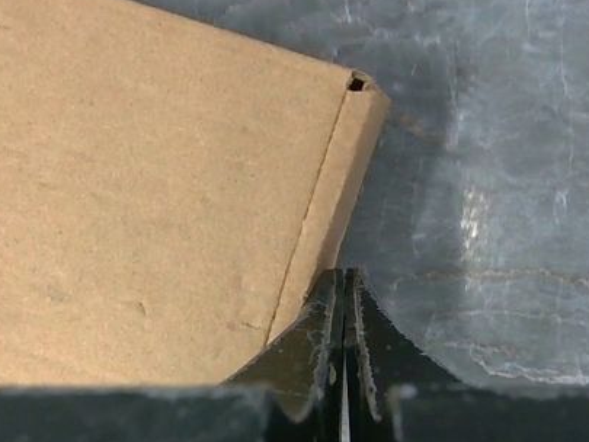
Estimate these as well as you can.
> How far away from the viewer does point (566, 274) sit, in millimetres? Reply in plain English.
The camera is separated from point (566, 274) by 164 mm.
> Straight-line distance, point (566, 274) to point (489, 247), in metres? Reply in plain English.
The straight-line distance between point (566, 274) and point (489, 247) is 0.024 m.
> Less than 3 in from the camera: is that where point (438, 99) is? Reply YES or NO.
NO.
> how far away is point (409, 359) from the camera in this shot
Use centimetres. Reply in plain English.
The estimated depth of point (409, 359) from the camera is 8.8 cm.
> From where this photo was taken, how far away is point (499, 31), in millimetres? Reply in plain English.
The distance from the camera to point (499, 31) is 156 mm.
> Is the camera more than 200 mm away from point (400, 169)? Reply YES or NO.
NO.
